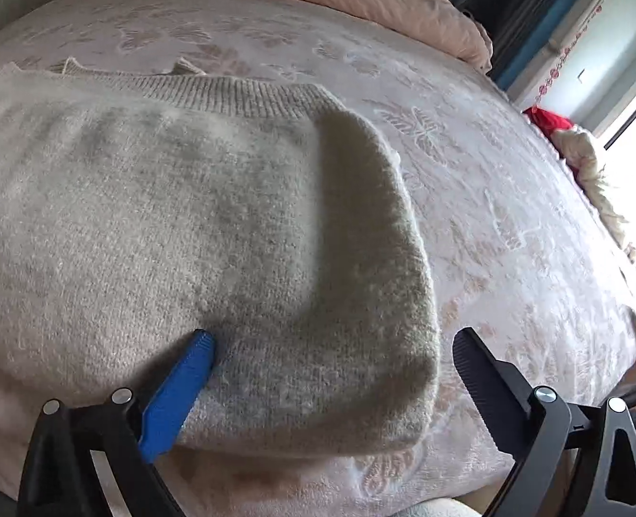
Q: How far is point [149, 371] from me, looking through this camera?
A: Around 0.087 m
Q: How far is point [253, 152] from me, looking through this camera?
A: Around 0.158 m
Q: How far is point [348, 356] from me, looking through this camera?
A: Around 0.111 m
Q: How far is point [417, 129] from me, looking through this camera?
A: Around 0.332 m
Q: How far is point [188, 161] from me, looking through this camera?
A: Around 0.137 m
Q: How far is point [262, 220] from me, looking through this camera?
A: Around 0.136 m
